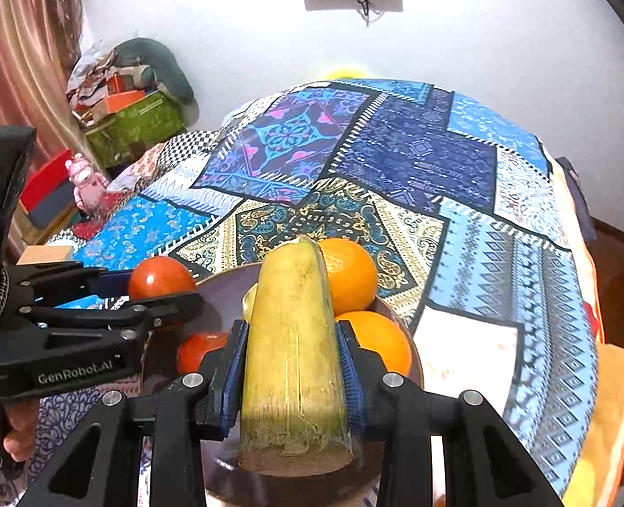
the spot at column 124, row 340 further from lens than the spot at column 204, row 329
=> no
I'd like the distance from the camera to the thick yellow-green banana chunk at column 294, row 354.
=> It's roughly 88 millimeters from the lens.
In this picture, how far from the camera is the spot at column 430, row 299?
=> Estimated at 223 millimeters.
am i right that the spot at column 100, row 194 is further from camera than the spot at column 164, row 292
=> yes
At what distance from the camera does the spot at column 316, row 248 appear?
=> About 140 millimeters from the camera.
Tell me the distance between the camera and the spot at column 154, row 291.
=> Somewhere near 142 millimeters.
